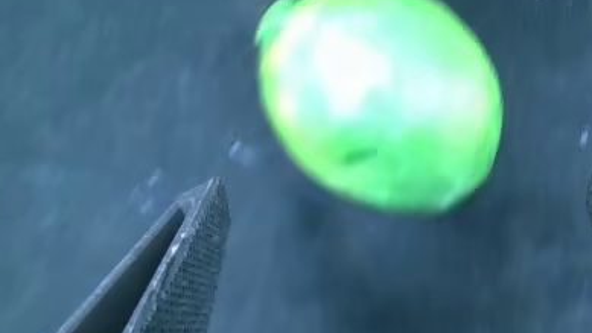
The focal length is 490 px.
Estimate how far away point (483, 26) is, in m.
0.182
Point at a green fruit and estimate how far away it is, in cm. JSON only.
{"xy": [379, 82], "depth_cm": 12.7}
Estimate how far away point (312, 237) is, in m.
0.205
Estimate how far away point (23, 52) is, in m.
0.171
